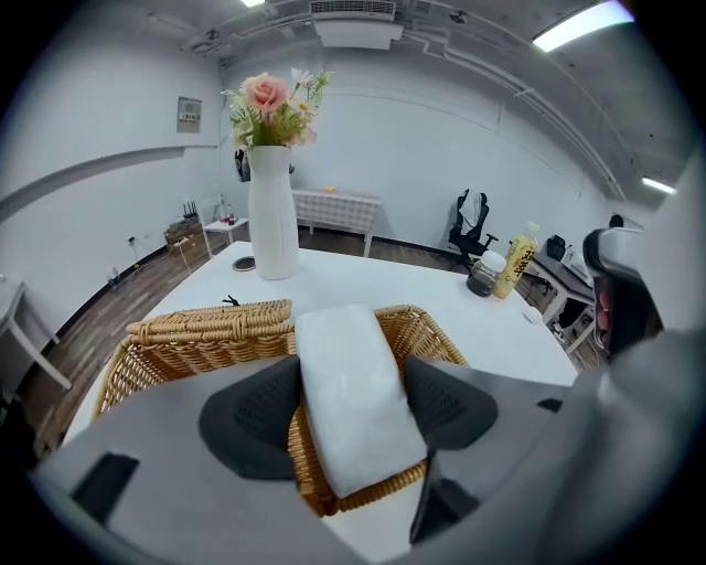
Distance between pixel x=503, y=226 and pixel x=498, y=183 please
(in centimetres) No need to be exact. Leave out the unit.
70

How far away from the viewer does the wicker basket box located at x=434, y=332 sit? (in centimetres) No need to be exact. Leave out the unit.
14

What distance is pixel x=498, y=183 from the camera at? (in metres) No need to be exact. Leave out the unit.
1.80

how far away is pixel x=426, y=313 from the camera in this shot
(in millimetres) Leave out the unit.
157

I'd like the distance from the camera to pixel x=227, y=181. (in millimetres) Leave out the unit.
2182

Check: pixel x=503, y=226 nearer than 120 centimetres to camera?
no

